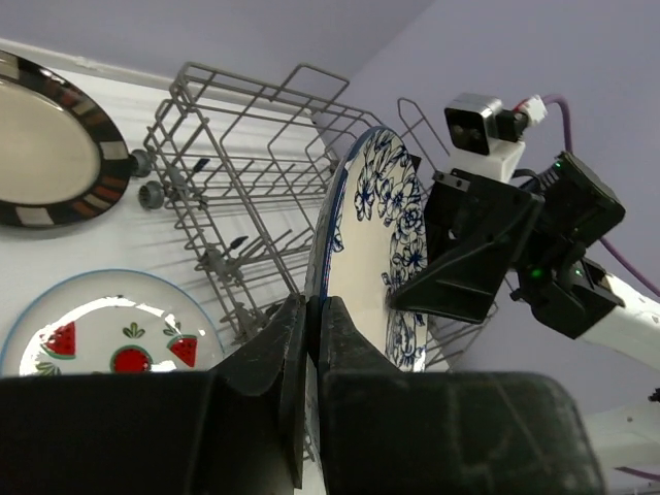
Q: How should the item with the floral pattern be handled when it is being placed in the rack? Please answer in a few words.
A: Grip firmly and lower gently.
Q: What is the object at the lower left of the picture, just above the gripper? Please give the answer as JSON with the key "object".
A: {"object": "plate"}
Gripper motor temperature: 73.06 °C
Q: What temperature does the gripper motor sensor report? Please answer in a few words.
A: 73.06 °C
Q: Please verify whether the lens is less than 20 cm from the brown-rimmed plate at <51, 144>. (Y/N)
A: N.
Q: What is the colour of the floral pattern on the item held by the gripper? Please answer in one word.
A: Blue
Q: The brown-rimmed plate at <51, 144> and the spot at pixel <272, 385>: distance? Round it.
A: 51 cm.
